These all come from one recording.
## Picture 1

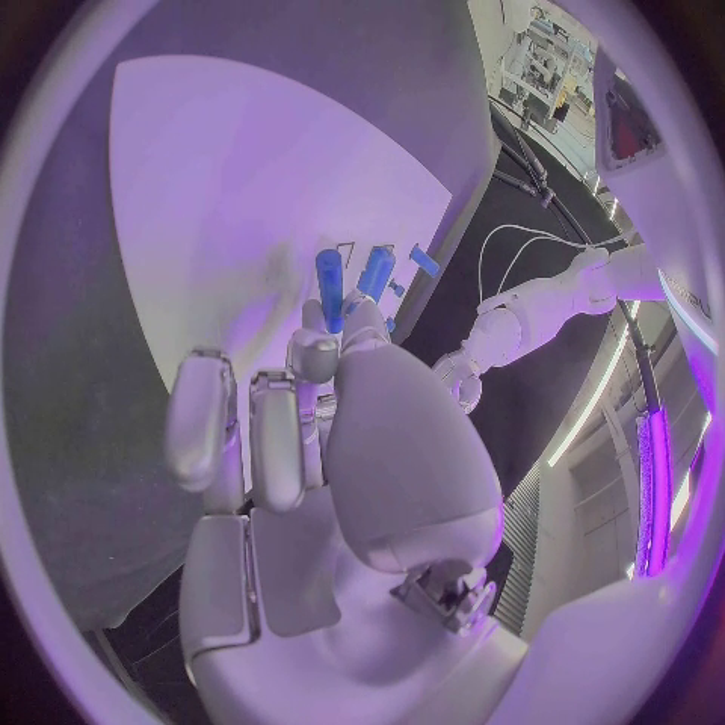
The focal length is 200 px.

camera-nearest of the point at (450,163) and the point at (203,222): The point at (203,222).
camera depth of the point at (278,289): 12.5 cm.
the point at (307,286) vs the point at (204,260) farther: The point at (307,286).
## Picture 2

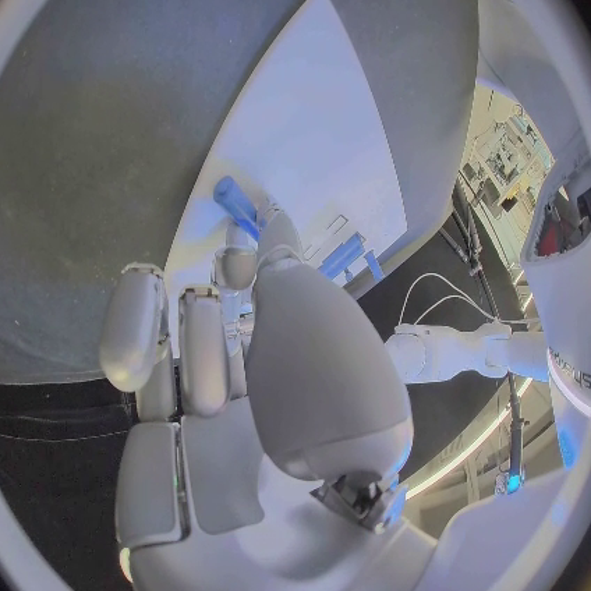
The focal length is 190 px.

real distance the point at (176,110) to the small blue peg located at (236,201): 5.2 cm.
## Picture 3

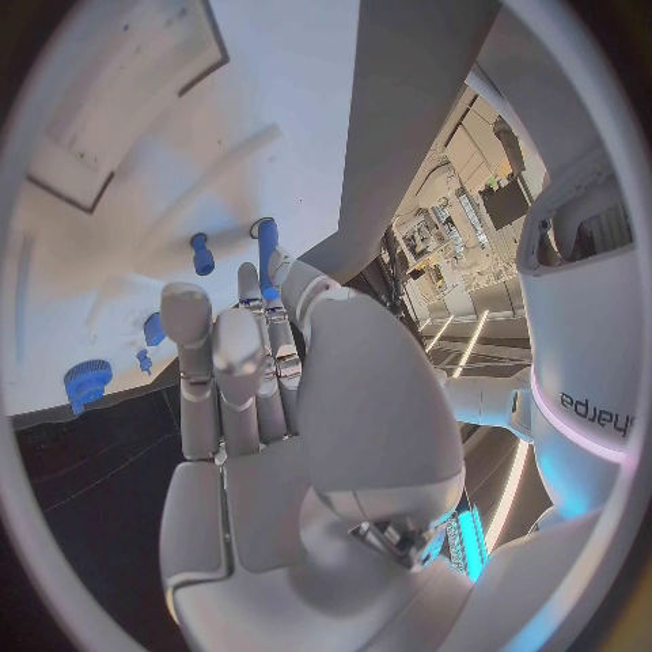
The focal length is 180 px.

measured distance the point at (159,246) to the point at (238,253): 7.2 cm.
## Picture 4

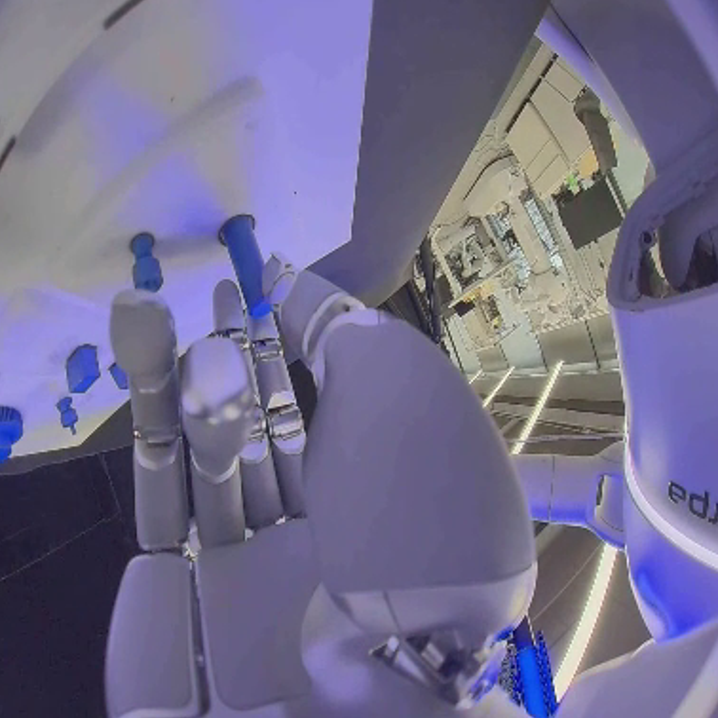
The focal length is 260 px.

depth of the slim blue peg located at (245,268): 11.7 cm.
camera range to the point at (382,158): 16.4 cm.
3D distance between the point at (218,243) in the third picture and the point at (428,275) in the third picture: 326.3 cm.
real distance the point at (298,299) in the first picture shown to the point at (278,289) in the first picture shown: 2.3 cm.
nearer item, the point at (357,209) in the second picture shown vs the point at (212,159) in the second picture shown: The point at (212,159) in the second picture shown.
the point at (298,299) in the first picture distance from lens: 14.7 cm.
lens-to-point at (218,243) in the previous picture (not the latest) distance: 12.3 cm.
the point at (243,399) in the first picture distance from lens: 15.7 cm.
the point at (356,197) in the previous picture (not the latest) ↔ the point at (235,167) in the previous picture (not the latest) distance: 15.8 cm.
